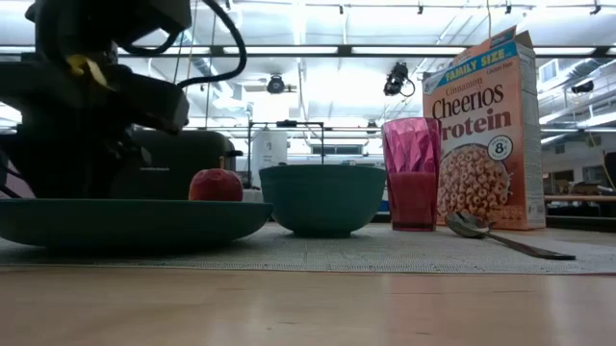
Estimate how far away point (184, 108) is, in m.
0.286
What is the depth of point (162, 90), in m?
0.255
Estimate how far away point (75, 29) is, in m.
0.251
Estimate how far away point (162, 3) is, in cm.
23.4
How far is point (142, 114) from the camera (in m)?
0.265
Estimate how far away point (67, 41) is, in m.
0.246
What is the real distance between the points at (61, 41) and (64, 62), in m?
0.018
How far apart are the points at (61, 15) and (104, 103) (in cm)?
8.3
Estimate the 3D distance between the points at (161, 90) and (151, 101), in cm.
1.2
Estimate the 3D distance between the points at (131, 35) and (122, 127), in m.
0.080
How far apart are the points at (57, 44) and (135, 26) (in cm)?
6.0
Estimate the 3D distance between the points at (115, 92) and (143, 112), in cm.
2.4
